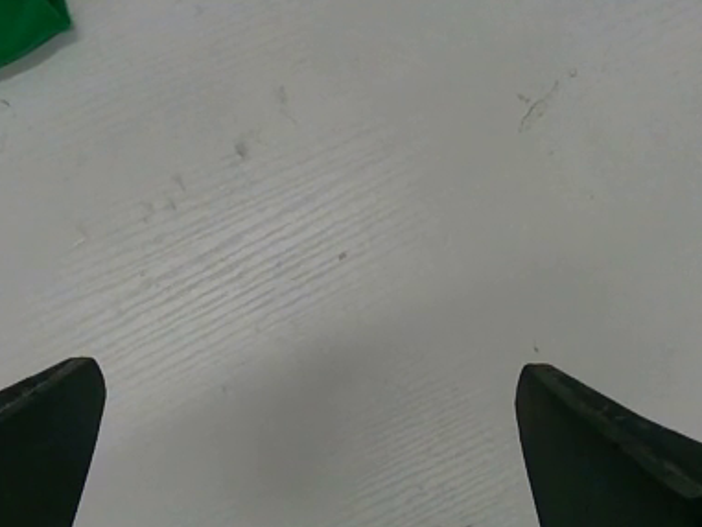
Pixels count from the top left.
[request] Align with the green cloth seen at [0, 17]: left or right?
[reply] left
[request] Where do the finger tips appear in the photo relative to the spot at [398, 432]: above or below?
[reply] above
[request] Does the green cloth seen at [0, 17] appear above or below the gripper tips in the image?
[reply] above
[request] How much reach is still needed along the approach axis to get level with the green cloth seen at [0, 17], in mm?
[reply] 185mm
